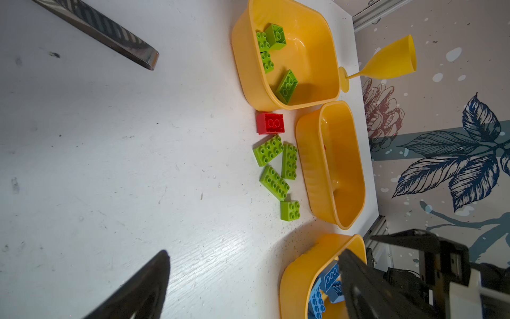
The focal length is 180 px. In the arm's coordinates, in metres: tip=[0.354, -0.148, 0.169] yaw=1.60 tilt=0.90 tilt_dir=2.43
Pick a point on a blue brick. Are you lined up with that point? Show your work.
Blue brick: at (330, 274)
Going straight down, the gripper lands at: (166, 218)
Offset right in the picture ≈ 0.326 m
Offset up in the picture ≈ -0.141 m
Picture right, in the arm's axes = (cos(yaw), sin(yaw)) = (cos(1.60), sin(1.60)) = (-0.029, 1.000)
Picture up, in the arm's axes = (-sin(yaw), cos(yaw)) = (-1.000, -0.029)
Move = offset right * picture right + offset up * picture up = 0.326 * (-0.029, 1.000) + (-0.141) * (-1.000, -0.029) = (0.132, 0.330) m
Target = tip + move = (0.354, -0.148) + (0.132, 0.330) = (0.486, 0.182) m
Length of the move = sqrt(0.132^2 + 0.330^2) = 0.355 m
Lined up (within 0.02 m)? 0.355 >= 0.02, so no
